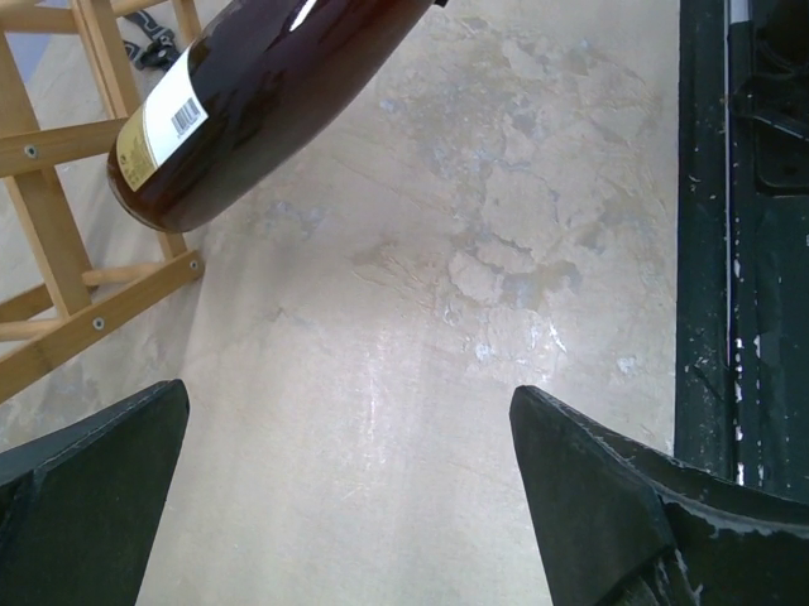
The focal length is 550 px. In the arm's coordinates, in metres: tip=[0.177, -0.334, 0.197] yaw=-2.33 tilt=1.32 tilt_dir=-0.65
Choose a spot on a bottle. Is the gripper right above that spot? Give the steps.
Bottle: at (279, 62)
Where the gripper would land: (485, 485)
Offset right in the picture ≈ -0.044 m
Offset up in the picture ≈ 0.165 m
Picture right, in the arm's axes = (cos(yaw), sin(yaw)) = (cos(-2.33), sin(-2.33)) = (-0.688, -0.725)
Picture up, in the arm's axes = (-sin(yaw), cos(yaw)) = (0.725, -0.688)
Move = offset right · picture right + offset up · picture up = -0.044 · (-0.688, -0.725) + 0.165 · (0.725, -0.688) = (0.150, -0.082) m
Goal = tip + move = (0.177, -0.334) + (0.150, -0.082) = (0.327, -0.416) m
Distance to move = √(0.150² + (-0.082)²) = 0.171 m
Lined up (within 0.02 m)? 0.171 ≥ 0.02, so no
